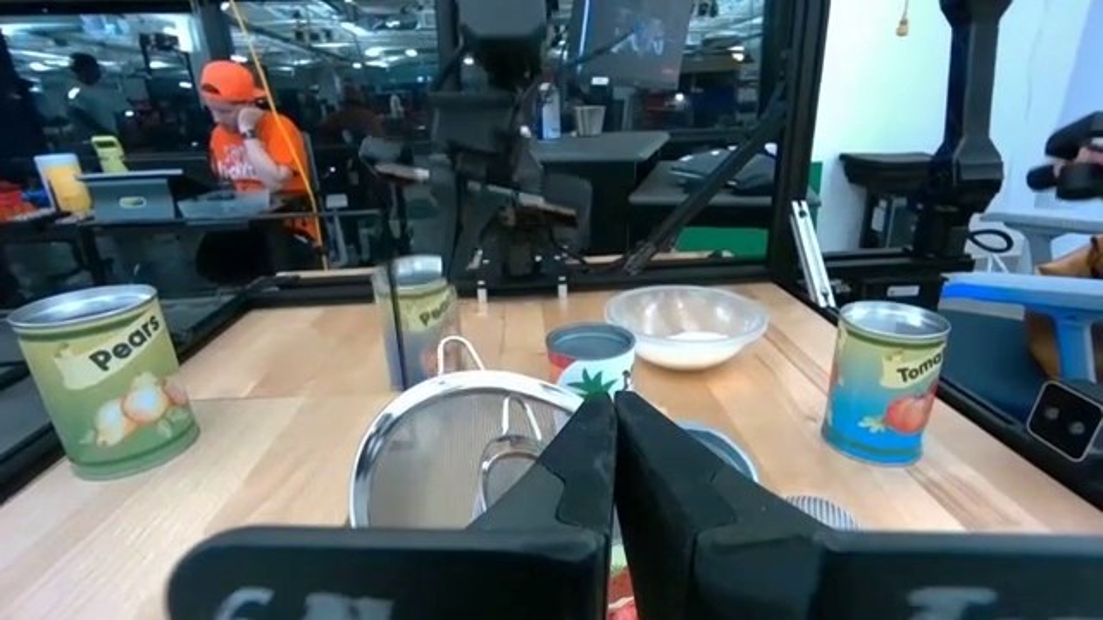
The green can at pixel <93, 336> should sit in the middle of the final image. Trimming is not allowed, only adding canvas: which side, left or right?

Left

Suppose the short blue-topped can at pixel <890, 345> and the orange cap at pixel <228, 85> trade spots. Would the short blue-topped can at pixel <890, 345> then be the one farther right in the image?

No

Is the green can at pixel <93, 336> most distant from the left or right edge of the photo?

Right

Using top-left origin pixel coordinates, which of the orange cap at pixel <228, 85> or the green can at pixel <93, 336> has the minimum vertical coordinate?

The orange cap

